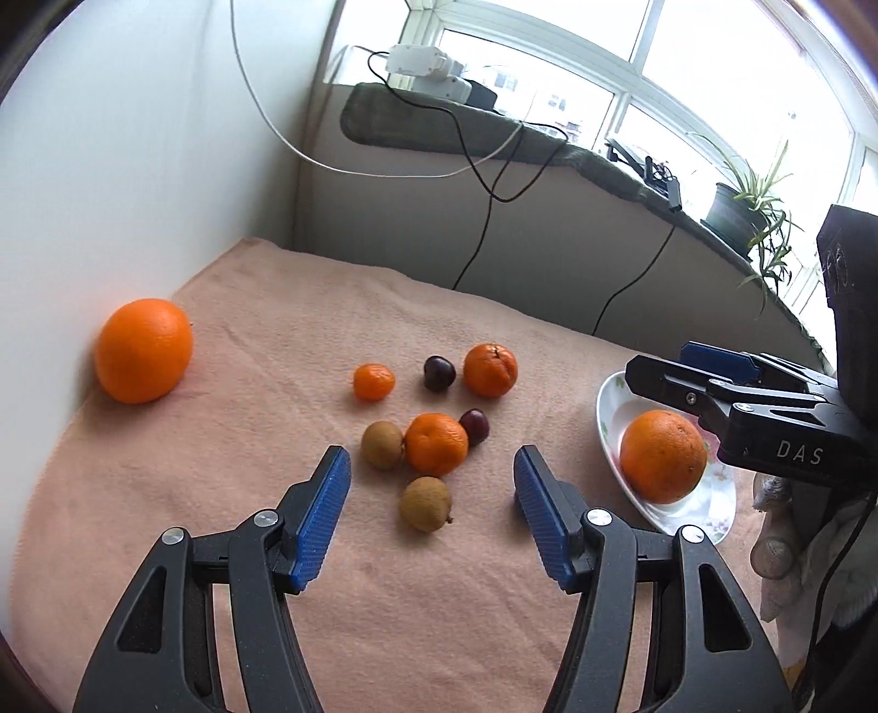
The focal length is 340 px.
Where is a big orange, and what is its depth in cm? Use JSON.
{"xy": [437, 444], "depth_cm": 17.5}
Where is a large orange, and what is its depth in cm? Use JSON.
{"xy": [144, 345], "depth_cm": 14.2}
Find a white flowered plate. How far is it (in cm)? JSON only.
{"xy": [620, 414], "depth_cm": 24.9}
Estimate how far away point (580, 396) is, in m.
0.275
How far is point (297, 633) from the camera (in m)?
0.103
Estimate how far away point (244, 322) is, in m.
0.232
